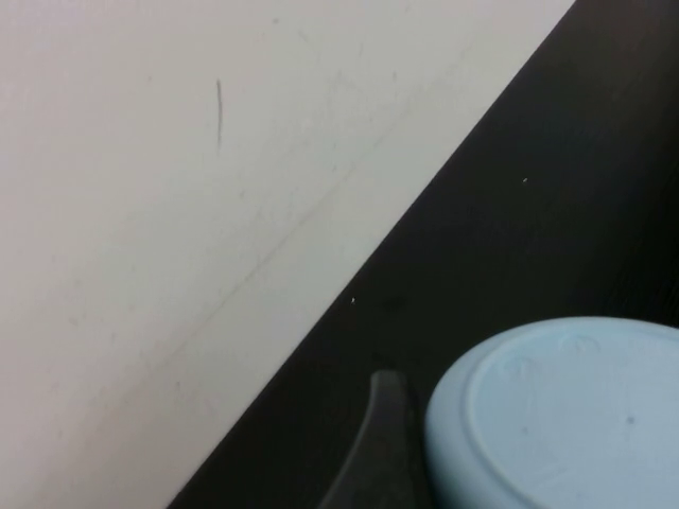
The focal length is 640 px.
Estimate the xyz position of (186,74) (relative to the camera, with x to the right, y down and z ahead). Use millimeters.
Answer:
(-62, -74, 258)

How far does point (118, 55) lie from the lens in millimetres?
230

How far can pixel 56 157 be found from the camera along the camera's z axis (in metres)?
0.226

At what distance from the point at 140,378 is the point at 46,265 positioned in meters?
0.087

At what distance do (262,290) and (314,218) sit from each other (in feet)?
0.174

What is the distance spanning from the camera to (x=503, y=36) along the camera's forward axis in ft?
1.647

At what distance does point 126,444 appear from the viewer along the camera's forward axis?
315 mm

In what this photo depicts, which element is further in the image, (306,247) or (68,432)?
(306,247)

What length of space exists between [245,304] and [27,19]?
0.187 m

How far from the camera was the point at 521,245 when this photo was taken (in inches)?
17.73

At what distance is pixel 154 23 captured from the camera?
0.237 m

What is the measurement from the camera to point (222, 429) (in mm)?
377

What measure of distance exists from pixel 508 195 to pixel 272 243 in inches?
8.28

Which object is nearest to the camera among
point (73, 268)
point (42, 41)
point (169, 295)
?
point (42, 41)

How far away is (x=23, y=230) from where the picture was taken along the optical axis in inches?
8.93

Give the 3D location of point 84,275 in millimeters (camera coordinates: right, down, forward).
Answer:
(-101, 6, 255)

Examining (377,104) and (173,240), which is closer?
(173,240)

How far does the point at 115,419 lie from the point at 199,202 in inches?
4.33

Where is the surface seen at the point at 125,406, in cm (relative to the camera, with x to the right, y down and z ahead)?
(-10.2, 6.9, 30.6)

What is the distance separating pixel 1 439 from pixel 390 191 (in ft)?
0.912

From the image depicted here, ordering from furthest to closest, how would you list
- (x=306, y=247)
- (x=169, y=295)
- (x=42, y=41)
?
(x=306, y=247)
(x=169, y=295)
(x=42, y=41)

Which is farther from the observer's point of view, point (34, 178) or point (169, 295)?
point (169, 295)

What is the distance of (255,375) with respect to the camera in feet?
1.262
